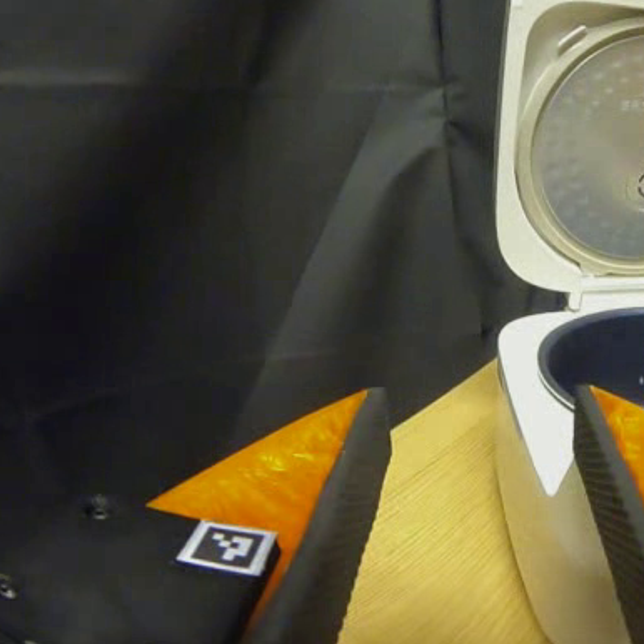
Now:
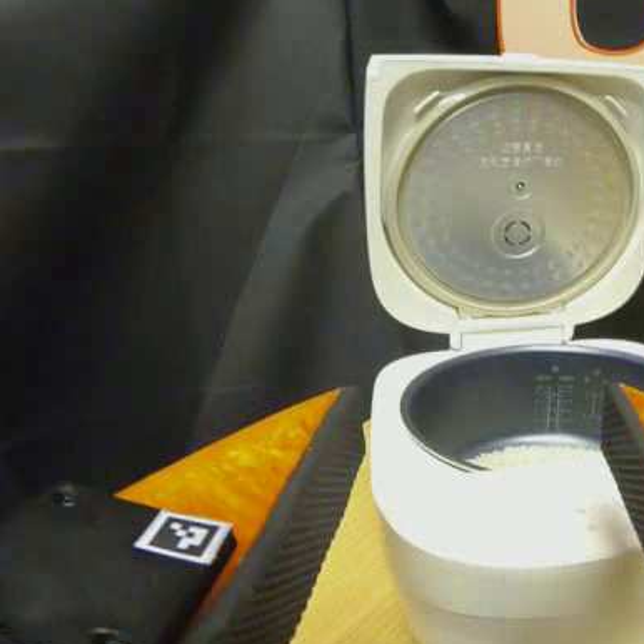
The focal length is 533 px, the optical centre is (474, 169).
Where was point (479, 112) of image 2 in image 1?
[622, 52]
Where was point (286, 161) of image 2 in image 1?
[369, 115]
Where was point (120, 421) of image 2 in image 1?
[171, 386]
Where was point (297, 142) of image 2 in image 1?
[382, 93]
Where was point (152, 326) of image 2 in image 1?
[216, 284]
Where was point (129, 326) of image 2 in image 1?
[190, 283]
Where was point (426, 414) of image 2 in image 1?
[555, 380]
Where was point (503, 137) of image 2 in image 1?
out of view
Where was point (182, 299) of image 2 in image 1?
[251, 256]
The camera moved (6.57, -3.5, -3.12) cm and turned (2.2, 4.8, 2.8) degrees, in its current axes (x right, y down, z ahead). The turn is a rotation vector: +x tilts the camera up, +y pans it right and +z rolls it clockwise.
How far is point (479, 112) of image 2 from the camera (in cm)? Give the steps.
Same point in image 1: (622, 52)
Lens distortion: too large to triangulate
Estimated depth ≈ 39.3 cm
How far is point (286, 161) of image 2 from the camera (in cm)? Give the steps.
Same point in image 1: (369, 115)
Lens distortion: too large to triangulate
Estimated depth ≈ 74.7 cm
